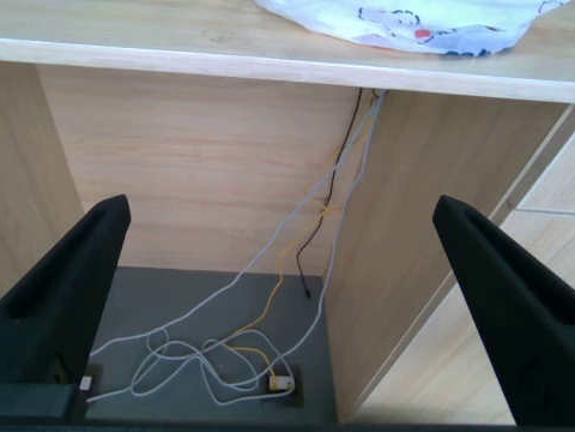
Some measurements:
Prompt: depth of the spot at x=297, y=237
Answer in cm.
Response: 124.7 cm, roughly.

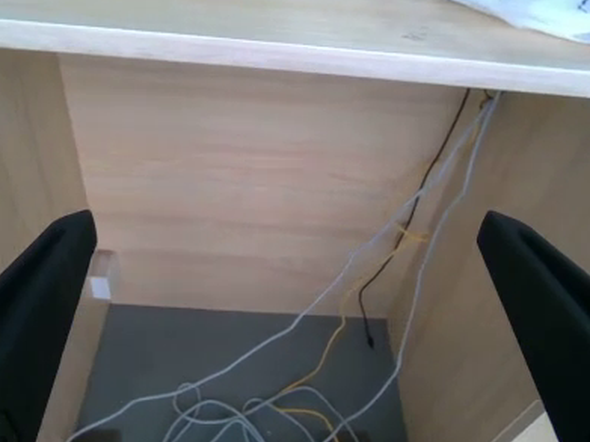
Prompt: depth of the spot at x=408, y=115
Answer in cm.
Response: 96.7 cm, roughly.

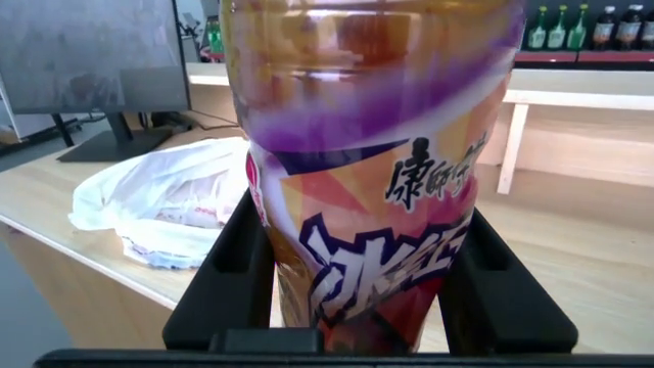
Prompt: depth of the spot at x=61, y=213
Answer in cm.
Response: 65.5 cm, roughly.

